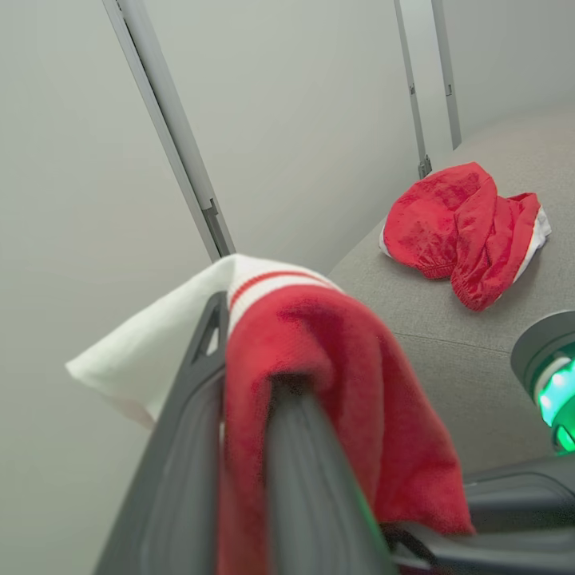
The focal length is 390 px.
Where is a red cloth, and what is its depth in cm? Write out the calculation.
Position in the image: (458, 230)
Opposite edges: (430, 278), (493, 182)
Span in the image = √((493 − 430)² + (278 − 182)²) = 115 px
True span ≈ 13.7 cm
Depth = focal length × true span ÷ span in the image = 390 × 13.7 ÷ 115 = 46.5 cm
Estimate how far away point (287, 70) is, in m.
0.915
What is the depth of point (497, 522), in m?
0.099
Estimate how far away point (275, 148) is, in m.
0.902
